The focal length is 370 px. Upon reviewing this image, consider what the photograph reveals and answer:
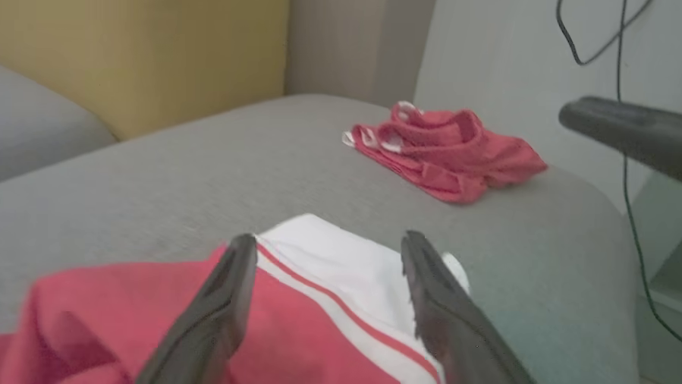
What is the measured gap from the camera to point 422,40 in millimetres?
809

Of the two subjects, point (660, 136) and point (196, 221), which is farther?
point (196, 221)

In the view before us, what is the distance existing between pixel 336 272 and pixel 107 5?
0.53 m

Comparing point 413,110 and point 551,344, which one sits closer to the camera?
point 551,344

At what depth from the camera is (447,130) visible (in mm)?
359

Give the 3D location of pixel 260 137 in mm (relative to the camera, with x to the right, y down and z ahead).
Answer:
(-89, -60, 413)

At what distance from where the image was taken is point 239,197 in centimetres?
29.6

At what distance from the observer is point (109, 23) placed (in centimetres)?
49.8

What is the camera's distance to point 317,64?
0.72 metres

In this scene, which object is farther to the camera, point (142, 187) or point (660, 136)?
point (142, 187)

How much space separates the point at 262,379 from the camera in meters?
0.12

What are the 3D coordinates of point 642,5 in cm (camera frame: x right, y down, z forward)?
(52.2, -32.3, 65.2)

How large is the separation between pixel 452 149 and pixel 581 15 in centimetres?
56.8

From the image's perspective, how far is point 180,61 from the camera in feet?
1.75

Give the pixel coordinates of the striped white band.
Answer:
(334, 256)

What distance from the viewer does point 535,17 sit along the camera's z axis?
742 millimetres

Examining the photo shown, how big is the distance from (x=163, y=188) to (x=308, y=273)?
18.3 centimetres

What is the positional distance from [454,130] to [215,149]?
235 millimetres
